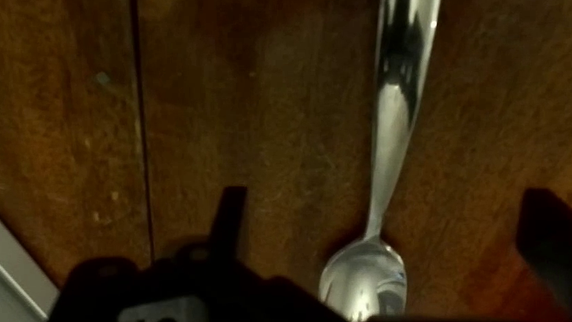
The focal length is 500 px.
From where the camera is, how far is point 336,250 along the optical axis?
218 mm

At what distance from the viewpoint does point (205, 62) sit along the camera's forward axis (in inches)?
6.19

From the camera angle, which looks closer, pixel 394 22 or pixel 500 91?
pixel 394 22

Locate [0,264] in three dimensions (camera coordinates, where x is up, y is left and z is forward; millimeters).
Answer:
(-40, 111, 197)

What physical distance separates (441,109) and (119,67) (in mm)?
106

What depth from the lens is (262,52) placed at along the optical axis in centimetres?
15.5

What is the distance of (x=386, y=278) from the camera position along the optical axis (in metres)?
0.206

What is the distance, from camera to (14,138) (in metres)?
0.177

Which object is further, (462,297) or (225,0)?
(462,297)

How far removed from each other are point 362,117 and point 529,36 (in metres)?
0.056

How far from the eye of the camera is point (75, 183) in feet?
0.629

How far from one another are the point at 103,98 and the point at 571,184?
0.570 ft

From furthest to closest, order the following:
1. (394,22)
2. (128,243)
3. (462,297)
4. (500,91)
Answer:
1. (462,297)
2. (128,243)
3. (500,91)
4. (394,22)

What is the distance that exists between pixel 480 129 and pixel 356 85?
1.90 inches

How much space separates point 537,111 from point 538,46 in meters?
0.025

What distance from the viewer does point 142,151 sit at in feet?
0.595

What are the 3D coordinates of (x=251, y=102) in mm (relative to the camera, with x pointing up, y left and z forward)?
(19, 12, 167)

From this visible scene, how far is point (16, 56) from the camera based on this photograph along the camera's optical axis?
15.5cm

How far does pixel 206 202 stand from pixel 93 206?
0.045 meters

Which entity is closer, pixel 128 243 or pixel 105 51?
pixel 105 51

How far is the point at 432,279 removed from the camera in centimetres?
23.3

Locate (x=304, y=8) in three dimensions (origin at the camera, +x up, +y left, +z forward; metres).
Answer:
(0.044, -0.005, 0.146)

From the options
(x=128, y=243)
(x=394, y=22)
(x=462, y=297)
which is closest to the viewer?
(x=394, y=22)
